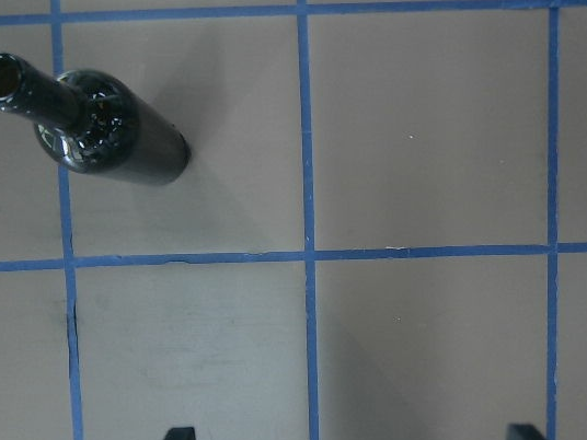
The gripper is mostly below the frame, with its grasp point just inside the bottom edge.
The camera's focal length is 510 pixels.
hand move to the bottle near (x=92, y=125):
0.150 m left, then 0.123 m up, then 0.176 m forward
